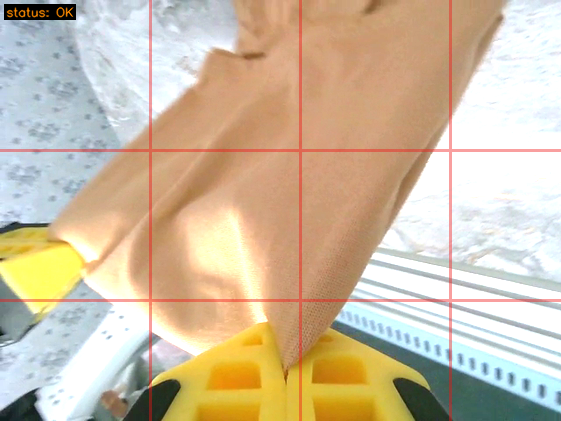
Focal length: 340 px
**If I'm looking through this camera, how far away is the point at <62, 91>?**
63.8 centimeters

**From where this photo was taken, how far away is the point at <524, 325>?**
26.8 centimeters

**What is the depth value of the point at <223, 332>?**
12.1 centimeters

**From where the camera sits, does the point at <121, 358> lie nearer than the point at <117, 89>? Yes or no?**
yes

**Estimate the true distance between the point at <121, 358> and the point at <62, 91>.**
50.2 centimeters

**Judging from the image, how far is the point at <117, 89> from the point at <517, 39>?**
54.8 centimeters

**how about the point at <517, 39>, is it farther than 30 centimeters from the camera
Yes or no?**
no

